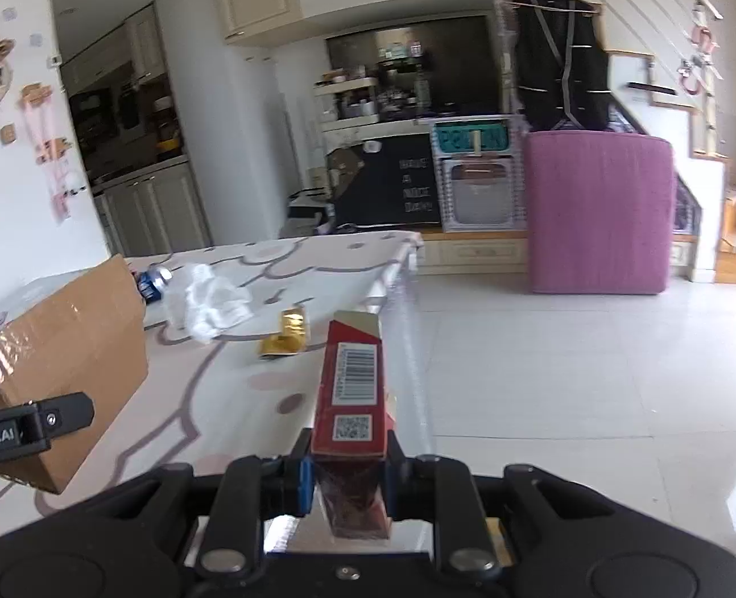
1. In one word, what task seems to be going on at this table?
Tidying
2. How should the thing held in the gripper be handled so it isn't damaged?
Grip gently, don't crush it
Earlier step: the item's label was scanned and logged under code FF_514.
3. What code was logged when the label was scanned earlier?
FF_514
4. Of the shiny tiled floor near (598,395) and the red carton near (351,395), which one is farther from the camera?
The shiny tiled floor
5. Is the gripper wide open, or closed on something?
Closed on a red box
